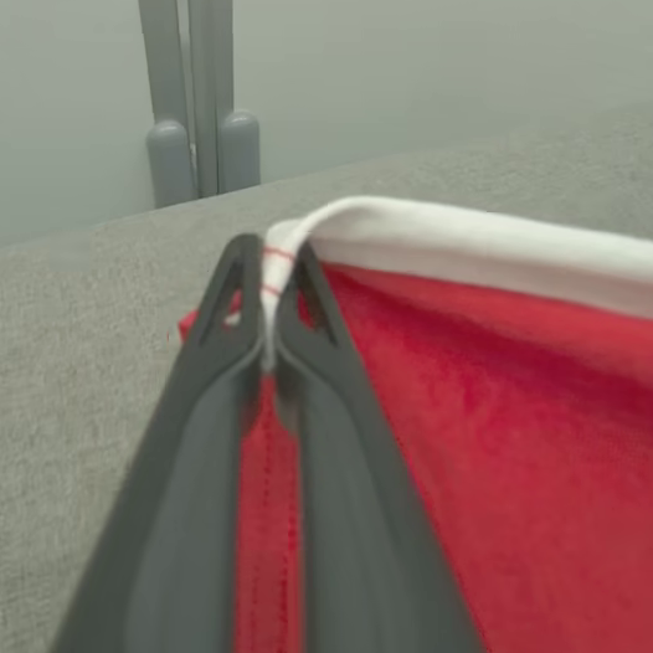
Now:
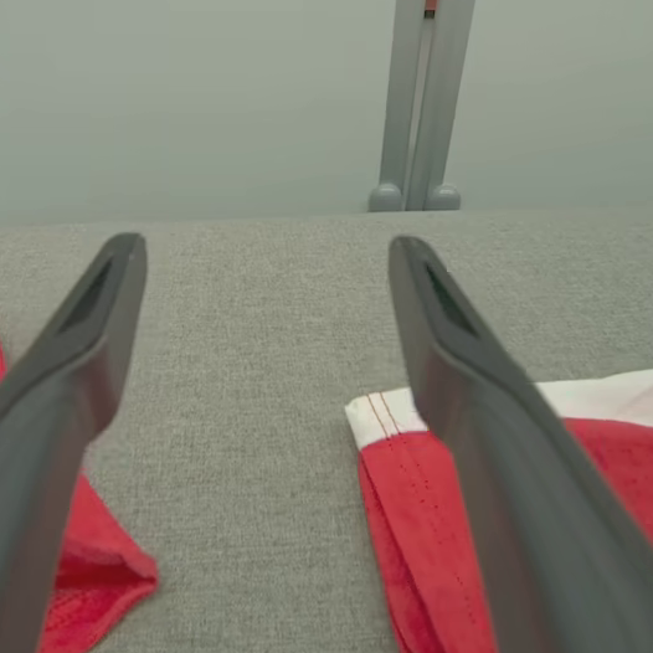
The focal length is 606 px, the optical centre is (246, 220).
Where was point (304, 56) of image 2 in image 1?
out of view
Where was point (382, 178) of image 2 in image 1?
[158, 111]
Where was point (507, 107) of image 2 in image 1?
out of view
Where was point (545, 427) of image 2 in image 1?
on the gripper
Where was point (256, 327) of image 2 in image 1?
out of view
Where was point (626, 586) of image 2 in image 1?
on the gripper
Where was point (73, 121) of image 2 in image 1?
out of view
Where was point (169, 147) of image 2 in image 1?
out of view
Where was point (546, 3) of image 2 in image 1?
out of view
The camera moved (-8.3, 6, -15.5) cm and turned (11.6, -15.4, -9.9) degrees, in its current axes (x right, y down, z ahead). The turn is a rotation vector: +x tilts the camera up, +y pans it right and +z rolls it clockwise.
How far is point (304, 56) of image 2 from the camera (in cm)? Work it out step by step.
Same point in image 1: out of view, so can't triangulate
Depth by eye ≈ 64.1 cm
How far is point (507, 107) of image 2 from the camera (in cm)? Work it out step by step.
Same point in image 1: out of view, so can't triangulate
Depth by eye ≈ 66.6 cm
